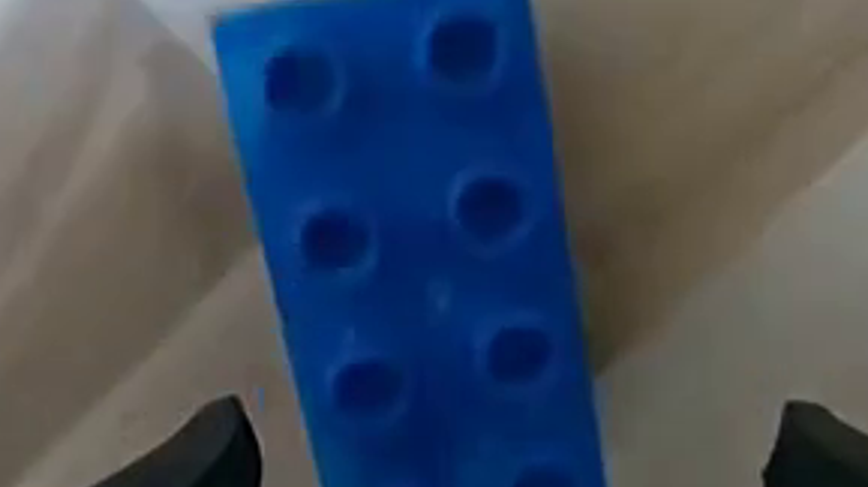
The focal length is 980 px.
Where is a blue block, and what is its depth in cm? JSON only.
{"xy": [415, 257], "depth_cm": 9.9}
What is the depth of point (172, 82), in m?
0.116
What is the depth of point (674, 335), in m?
0.129
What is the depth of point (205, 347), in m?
0.125
